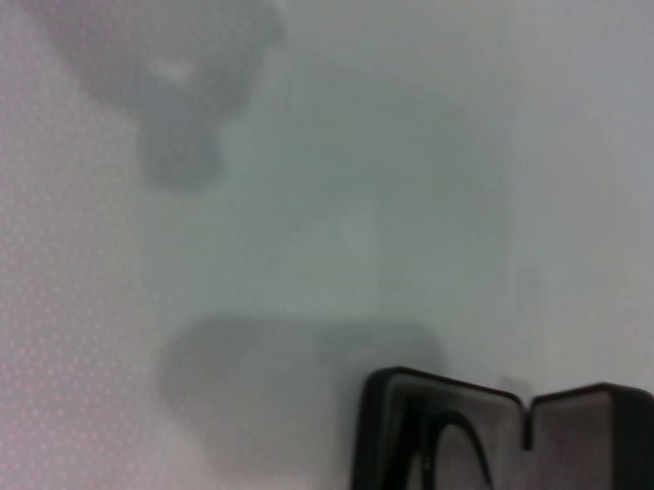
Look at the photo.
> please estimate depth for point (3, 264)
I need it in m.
about 0.160 m
